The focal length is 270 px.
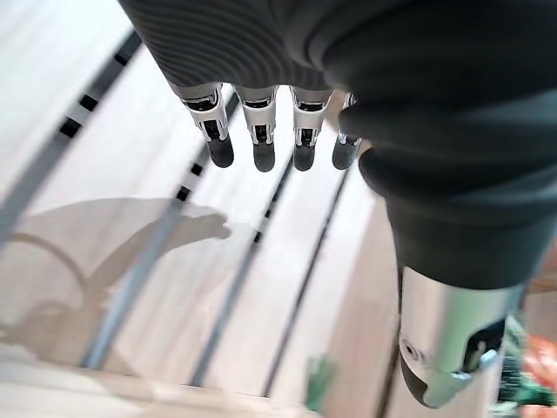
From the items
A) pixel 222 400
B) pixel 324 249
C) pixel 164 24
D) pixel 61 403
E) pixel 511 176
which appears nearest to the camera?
pixel 511 176

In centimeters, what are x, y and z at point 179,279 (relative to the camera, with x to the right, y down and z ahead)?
(-7.0, 3.6, 18.3)

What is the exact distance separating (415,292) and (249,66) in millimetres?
73

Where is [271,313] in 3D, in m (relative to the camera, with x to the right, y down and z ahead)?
(-0.011, 0.075, 0.231)

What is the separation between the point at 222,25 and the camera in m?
0.06

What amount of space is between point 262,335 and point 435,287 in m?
0.19

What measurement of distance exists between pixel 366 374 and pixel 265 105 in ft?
0.78

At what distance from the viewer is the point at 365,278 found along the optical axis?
28.0cm

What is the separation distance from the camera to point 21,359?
0.13 m

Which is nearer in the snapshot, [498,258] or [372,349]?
[498,258]

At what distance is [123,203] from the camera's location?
15.9 centimetres

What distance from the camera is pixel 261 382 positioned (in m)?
0.23

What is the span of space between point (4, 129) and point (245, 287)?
0.16 metres

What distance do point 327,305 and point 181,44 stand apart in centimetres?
24.4

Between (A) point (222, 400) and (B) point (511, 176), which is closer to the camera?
(B) point (511, 176)

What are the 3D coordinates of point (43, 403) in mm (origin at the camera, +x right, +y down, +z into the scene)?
(-107, 79, 119)

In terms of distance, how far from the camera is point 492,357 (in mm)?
61

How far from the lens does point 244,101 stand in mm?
130

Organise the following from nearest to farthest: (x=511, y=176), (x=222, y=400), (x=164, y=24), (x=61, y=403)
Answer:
(x=511, y=176), (x=164, y=24), (x=61, y=403), (x=222, y=400)

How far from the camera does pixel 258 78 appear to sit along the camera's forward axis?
0.08 metres

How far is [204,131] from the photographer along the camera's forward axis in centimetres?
13.7

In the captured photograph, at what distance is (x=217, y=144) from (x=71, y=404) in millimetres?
144

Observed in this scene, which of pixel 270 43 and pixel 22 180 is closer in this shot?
pixel 270 43
